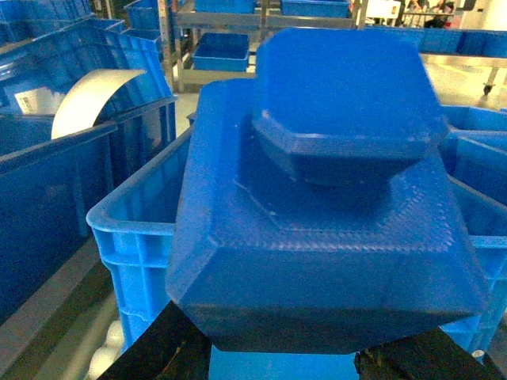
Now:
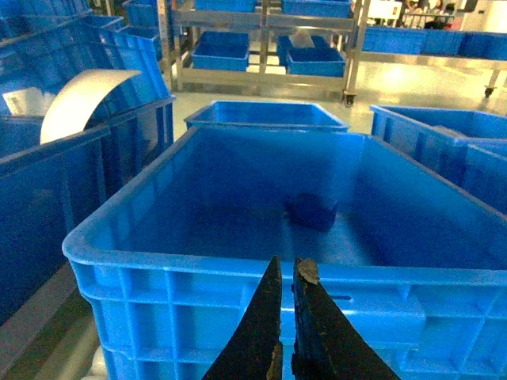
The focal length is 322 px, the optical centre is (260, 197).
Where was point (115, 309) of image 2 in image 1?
[132, 274]
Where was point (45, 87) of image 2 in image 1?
[55, 87]
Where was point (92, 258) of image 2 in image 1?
[113, 227]
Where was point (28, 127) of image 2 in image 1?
[39, 125]
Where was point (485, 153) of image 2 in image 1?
[474, 144]
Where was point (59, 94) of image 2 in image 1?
[69, 93]
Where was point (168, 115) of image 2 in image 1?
[171, 113]
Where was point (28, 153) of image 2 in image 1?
[44, 146]
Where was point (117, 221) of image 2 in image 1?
[131, 201]
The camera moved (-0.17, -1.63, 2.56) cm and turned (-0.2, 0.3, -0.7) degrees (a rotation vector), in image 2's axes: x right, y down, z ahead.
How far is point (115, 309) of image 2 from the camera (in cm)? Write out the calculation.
In image 1: (132, 274)
Lens distortion: small
Corrected for the turn = (132, 274) rotated by (0.2, -0.3, 0.7) degrees = (129, 271)
Disparity in y = 271 - 309 = -38 px
Pixels from centre = 271 - 197 = 74 px
Depth = (focal length × move down - pixels from centre × move ahead) / disparity = (322 × (-1.63) - 74 × 2.56) / (-38) = (-524.86 - 189.44) / (-38) = -714.3 / (-38) = 18.8 cm
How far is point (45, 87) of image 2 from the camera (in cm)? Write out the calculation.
In image 1: (55, 87)
Lens distortion: small
Corrected for the turn = (55, 87) rotated by (0.2, -0.3, 0.7) degrees = (54, 83)
Disparity in x = 54 - 45 = 9 px, too small to triangulate
Depth by eye ≈ 56.9 cm
